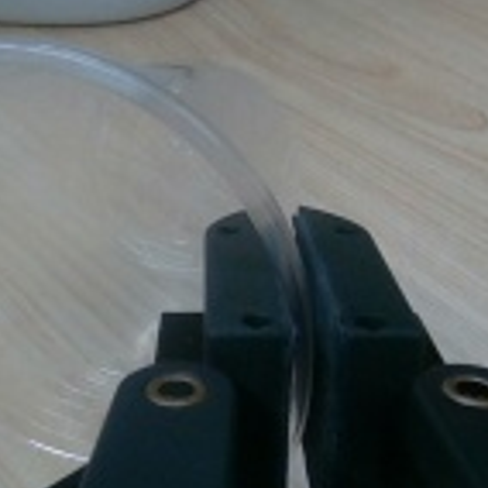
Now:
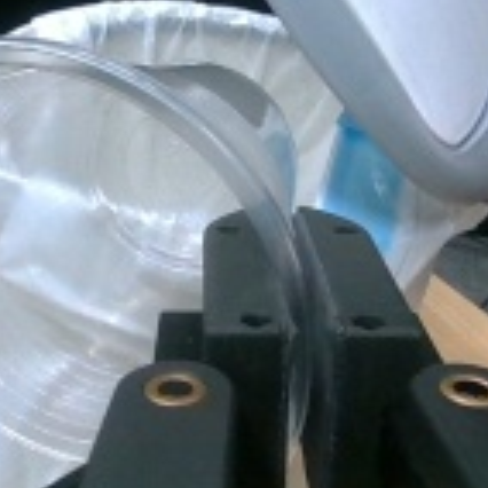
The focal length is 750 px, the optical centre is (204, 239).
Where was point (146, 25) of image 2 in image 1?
out of view
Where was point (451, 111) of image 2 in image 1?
out of view
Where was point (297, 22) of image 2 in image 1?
out of view
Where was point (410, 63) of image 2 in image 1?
out of view
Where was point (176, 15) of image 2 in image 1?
out of view
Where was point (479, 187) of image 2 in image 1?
out of view
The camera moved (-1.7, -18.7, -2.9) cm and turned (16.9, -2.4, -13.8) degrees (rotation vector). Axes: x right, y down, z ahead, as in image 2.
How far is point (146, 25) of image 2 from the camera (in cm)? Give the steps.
Same point in image 1: out of view, so can't triangulate
Estimated depth ≈ 37.4 cm
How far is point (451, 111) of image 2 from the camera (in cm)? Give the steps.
Same point in image 1: out of view, so can't triangulate
Estimated depth ≈ 20.5 cm
